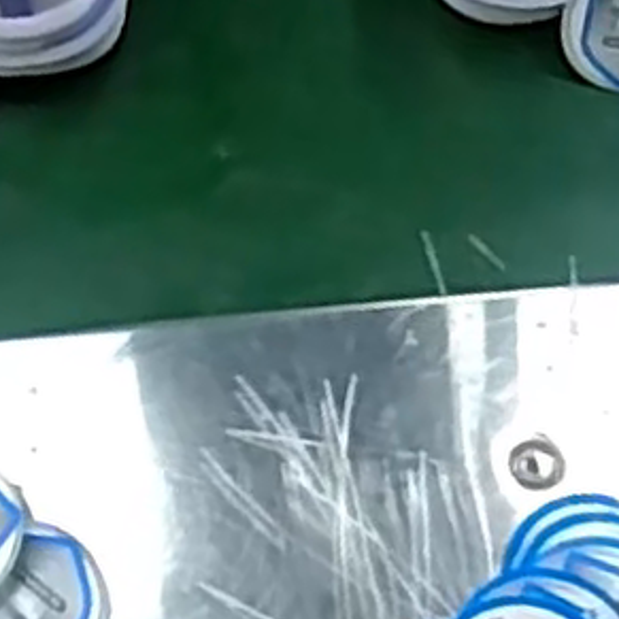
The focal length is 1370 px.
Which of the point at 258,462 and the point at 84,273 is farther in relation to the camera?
the point at 84,273

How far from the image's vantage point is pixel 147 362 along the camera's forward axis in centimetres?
43.2

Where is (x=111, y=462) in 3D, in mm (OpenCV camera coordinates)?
(-60, 46, 417)

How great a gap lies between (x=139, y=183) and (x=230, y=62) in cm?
6.1

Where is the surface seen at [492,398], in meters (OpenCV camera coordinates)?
(0.054, 0.026, 0.429)

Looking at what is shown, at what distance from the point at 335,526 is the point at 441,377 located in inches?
2.25

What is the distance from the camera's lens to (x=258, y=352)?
0.43 meters

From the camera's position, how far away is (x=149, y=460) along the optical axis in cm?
41.7

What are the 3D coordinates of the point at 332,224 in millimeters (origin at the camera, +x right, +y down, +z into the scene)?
(8, -29, 477)

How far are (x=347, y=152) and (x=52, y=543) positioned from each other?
177 millimetres

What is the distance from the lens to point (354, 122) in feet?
1.63

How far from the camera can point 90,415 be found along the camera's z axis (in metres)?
0.42

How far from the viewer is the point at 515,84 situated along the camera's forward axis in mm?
509

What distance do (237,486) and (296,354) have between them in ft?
0.15

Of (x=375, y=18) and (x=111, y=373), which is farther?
(x=375, y=18)

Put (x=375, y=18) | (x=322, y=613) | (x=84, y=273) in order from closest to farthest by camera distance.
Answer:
(x=322, y=613), (x=84, y=273), (x=375, y=18)

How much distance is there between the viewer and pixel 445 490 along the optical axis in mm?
417

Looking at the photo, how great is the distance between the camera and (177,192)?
0.48m

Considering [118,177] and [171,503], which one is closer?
[171,503]

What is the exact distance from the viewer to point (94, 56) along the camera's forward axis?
0.49 meters

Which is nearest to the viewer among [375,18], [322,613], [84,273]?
[322,613]

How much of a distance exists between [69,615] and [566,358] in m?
0.17

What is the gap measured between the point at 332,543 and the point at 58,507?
0.265 ft
